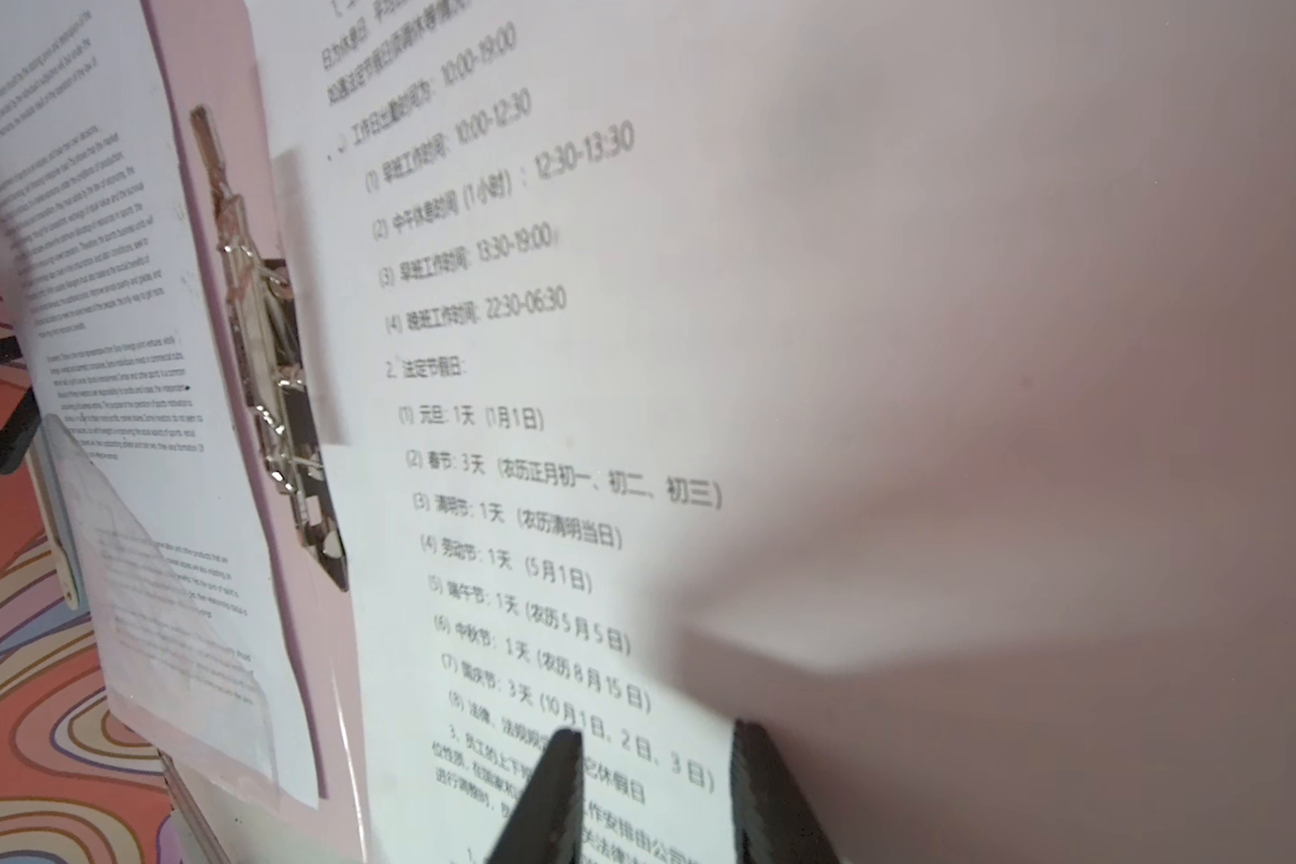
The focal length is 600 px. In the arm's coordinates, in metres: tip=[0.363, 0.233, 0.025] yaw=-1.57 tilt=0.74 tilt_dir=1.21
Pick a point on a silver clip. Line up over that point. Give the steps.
Silver clip: pixel (260, 296)
Spot straight below the gripper: (684, 724)
Gap right in the picture ≈ -0.142 m
Gap up in the picture ≈ 0.063 m
Picture right, in the arm's axes = (cos(yaw), sin(yaw)) = (cos(-1.57), sin(-1.57)) = (0.001, -1.000)
Picture up, in the arm's axes = (-sin(yaw), cos(yaw)) = (1.000, 0.001)
Move = gap right × picture right + gap up × picture up = -0.142 × (0.001, -1.000) + 0.063 × (1.000, 0.001) = (0.063, 0.142) m
Target = tip + move = (0.363, 0.233) + (0.063, 0.142) = (0.426, 0.375) m
Distance to move = √(0.063² + 0.142²) = 0.155 m
Lined up before the move (within 0.02 m)? 0.155 ≥ 0.02, so no
